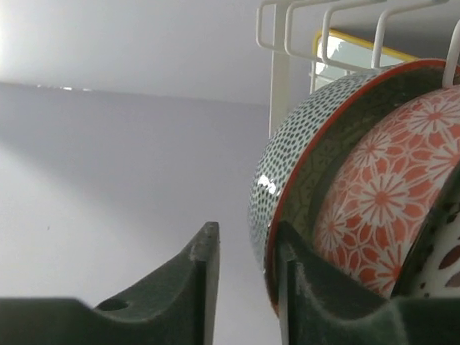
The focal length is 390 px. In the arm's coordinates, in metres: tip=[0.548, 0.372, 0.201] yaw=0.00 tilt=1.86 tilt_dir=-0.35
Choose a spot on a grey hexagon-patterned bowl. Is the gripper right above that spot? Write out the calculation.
Grey hexagon-patterned bowl: pixel (306, 125)
Where the gripper would land: (255, 231)
Gap right in the picture ≈ 0.008 m
Gap up in the picture ≈ -0.041 m (as if seen from straight overhead; perspective puts the point's pixel above the landing spot)
Picture right, in the arm's axes = (cos(yaw), sin(yaw)) = (cos(0.00), sin(0.00)) = (1.000, 0.000)
Picture up, in the arm's axes = (-sin(yaw), cos(yaw)) = (0.000, 1.000)
Move = gap right · picture right + gap up · picture up = 0.008 · (1.000, 0.000) + (-0.041) · (0.000, 1.000) = (0.008, -0.041) m
Target = tip + move = (0.548, 0.372) + (0.008, -0.041) = (0.556, 0.331) m
Distance to move = √(0.008² + (-0.041)²) = 0.042 m
Lined up (within 0.02 m)? 0.042 ≥ 0.02, so no
